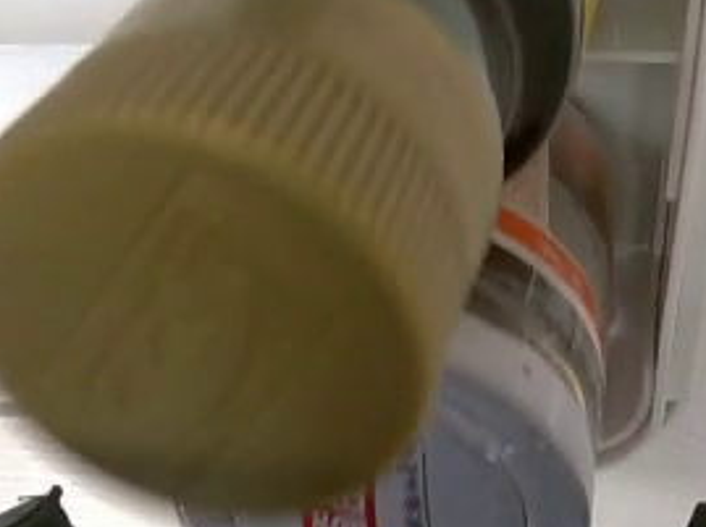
the depth at the point at (93, 418)? Use a full sentence.
The point at (93, 418) sits 61 millimeters from the camera.

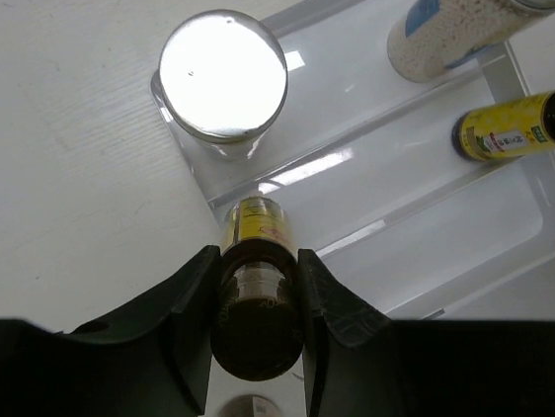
the depth at the point at (183, 364)? Use a full sentence.
The point at (183, 364) sits 90 millimeters from the camera.

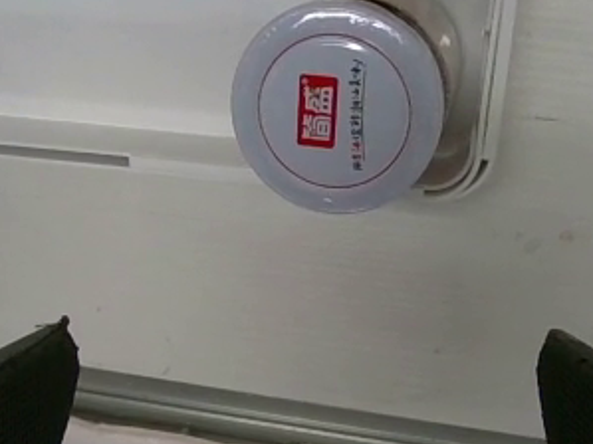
the depth at the point at (375, 433)? Use a full sentence.
The point at (375, 433) sits 389 millimeters from the camera.

